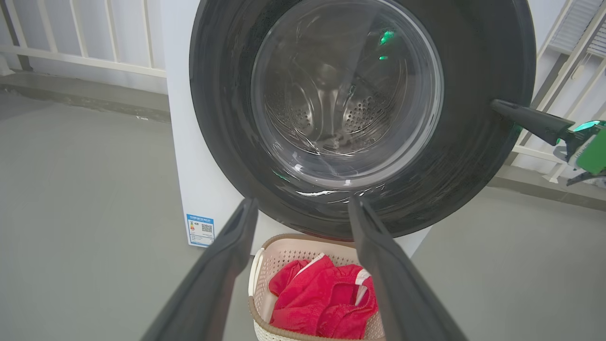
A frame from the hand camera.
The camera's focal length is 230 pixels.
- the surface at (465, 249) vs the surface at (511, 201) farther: the surface at (511, 201)
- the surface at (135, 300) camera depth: 45.0 cm
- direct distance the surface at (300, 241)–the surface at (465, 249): 72.1 cm
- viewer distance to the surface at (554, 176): 128.0 cm
